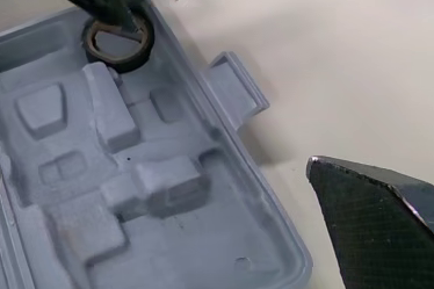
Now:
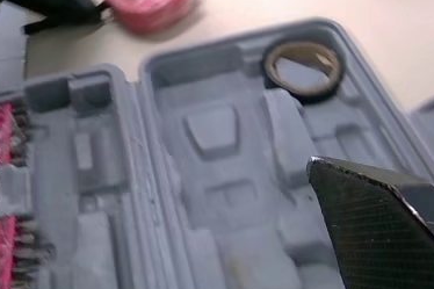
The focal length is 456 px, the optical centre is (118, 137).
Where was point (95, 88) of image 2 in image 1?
out of view
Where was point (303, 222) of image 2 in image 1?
[123, 181]
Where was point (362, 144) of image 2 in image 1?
[171, 103]
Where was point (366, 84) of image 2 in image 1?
[170, 48]
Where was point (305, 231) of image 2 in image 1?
[125, 189]
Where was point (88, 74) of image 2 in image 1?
out of view
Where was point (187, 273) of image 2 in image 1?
[20, 247]
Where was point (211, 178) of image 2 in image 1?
[43, 154]
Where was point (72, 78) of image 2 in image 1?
out of view
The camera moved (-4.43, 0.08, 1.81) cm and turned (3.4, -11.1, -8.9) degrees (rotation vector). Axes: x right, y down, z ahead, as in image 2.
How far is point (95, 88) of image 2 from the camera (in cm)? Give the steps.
Match in image 1: out of view, so can't triangulate
Depth by eye ≈ 27.0 cm
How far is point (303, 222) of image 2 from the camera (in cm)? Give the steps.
Match in image 1: (123, 181)
Lens distortion: small
Without the rotation = (123, 181) rotated by (-3.4, 11.1, 8.9) degrees = (203, 217)
Disparity in x = 203 - 303 = -100 px
Pixels from centre = 203 - 118 = 85 px
Depth = (focal length * move right - pixels from centre * move ahead) / disparity = (456 * (-4.43) - 85 * 1.81) / (-100) = (-2020.08 - 153.85) / (-100) = -2173.93 / (-100) = 21.7 cm
